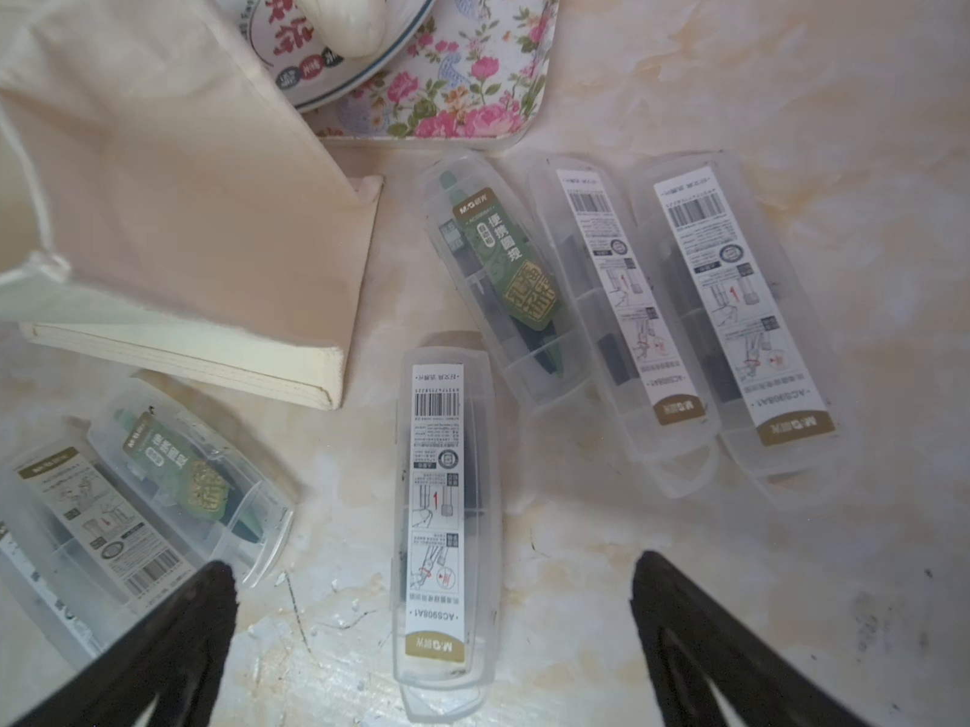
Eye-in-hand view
how should the end effector move to reach the floral tray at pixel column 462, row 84, relative to itself
In inches, please. No need to be exact. 1 inch right; 4 inches up; 8 inches forward
left or right of the jaws: the white plate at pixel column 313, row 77 left
What is the remaining forward travel for the fingers to reach the white plate? In inches, please. No need to be exact. 9 inches
